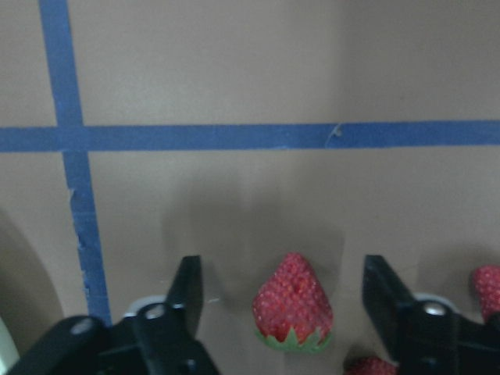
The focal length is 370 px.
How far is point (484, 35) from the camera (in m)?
0.129
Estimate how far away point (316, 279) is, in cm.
14.6
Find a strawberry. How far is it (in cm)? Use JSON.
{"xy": [292, 310], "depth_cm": 13.4}
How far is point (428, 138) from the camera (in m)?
0.140
